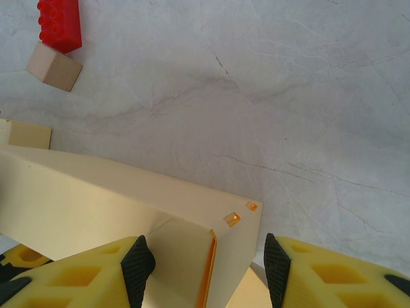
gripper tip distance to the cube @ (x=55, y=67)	22.1 centimeters
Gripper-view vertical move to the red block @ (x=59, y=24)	up
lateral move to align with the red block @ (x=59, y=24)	left by 13.8 centimeters
